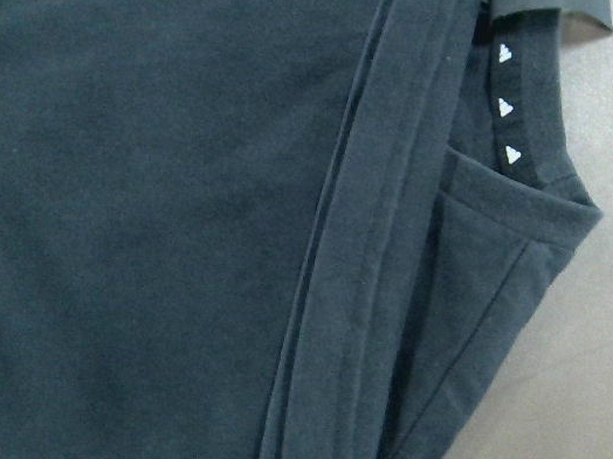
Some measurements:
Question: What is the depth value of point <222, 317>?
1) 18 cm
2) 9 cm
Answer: 1

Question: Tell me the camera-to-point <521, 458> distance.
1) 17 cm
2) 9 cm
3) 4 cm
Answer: 1

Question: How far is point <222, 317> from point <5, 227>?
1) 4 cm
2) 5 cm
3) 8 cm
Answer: 3

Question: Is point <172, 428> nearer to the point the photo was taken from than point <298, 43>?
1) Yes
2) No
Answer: 1

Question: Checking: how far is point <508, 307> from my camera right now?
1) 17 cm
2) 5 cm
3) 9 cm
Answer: 1

